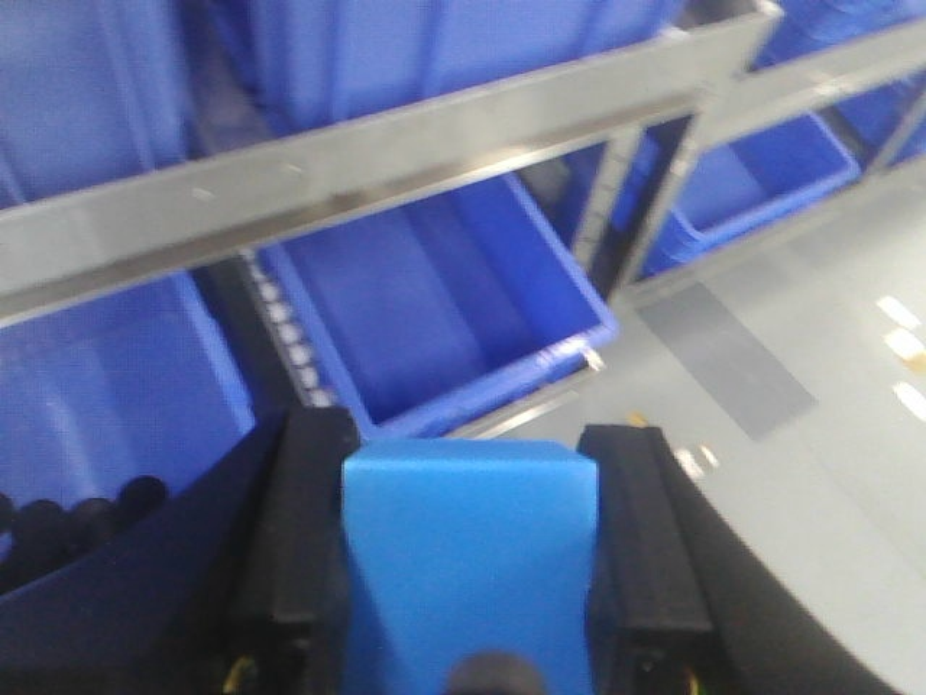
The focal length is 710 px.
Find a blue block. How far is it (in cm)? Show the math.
Location: (470, 535)
Opposite edges: (470, 442), (470, 653)
Apparent span = 653 − 442 = 211 px
Physical span ≈ 3.0 cm
Depth = focal length × physical span / apparent span = 710 × 3.0 / 211 = 10.1 cm
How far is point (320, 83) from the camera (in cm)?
47.3
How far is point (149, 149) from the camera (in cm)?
43.3
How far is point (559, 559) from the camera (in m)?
0.100
